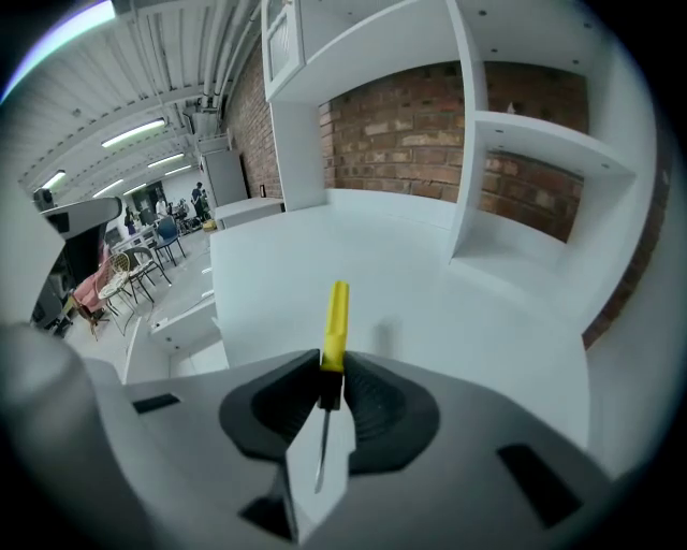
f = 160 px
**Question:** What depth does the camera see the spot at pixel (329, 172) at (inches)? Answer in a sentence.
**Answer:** Measured from the camera, the spot at pixel (329, 172) is 33.0 inches away.

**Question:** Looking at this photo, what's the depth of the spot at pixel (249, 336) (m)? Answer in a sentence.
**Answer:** The range from the camera to the spot at pixel (249, 336) is 0.185 metres.

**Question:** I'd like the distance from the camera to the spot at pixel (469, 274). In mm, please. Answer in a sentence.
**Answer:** The z-distance from the camera to the spot at pixel (469, 274) is 242 millimetres.

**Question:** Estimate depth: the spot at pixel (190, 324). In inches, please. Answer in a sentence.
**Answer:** Along the camera's viewing axis, the spot at pixel (190, 324) is 11.0 inches out.

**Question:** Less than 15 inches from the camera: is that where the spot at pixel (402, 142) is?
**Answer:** No

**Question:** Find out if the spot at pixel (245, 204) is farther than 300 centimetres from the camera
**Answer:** No

